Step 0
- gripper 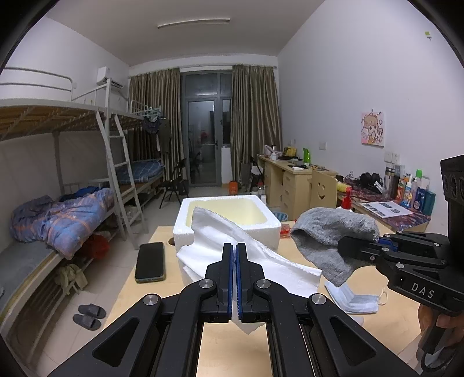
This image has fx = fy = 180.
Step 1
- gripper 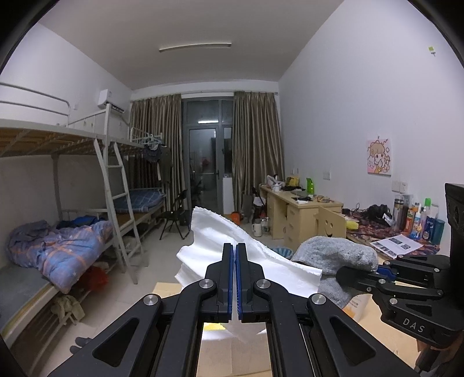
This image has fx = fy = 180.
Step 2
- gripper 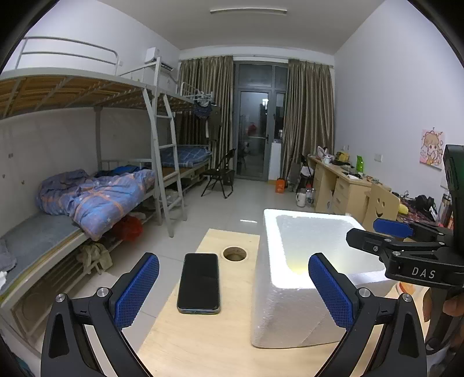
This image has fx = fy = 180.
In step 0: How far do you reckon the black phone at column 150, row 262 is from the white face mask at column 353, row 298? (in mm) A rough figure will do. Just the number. 474
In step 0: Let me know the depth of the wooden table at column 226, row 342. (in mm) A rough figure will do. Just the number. 227
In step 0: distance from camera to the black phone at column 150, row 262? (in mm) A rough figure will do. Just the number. 407
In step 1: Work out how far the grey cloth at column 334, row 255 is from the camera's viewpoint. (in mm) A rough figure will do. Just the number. 140
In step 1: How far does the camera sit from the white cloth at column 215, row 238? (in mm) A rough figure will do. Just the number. 128
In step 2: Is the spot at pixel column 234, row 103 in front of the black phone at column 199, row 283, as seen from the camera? No.
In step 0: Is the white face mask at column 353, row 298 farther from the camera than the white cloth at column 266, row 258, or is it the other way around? white face mask
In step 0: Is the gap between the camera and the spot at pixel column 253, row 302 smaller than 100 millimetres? Yes.
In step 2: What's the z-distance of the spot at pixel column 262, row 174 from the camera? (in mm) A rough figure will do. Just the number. 3795
